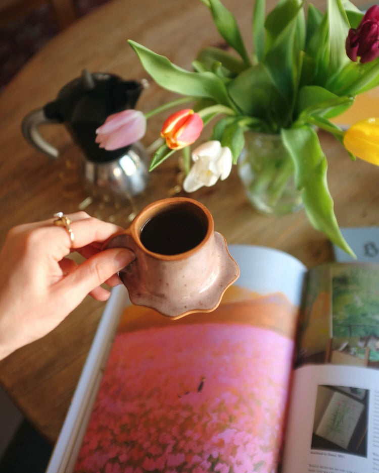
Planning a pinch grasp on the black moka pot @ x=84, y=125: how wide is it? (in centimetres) 13 centimetres.
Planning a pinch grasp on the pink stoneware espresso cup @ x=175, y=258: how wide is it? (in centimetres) 9 centimetres.
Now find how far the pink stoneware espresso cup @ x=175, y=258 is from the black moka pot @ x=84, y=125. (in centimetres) 21 centimetres.
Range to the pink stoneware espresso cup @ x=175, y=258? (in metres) 0.51 metres.
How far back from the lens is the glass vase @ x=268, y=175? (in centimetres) 69 centimetres.
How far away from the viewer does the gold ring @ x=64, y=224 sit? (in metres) 0.55 metres.
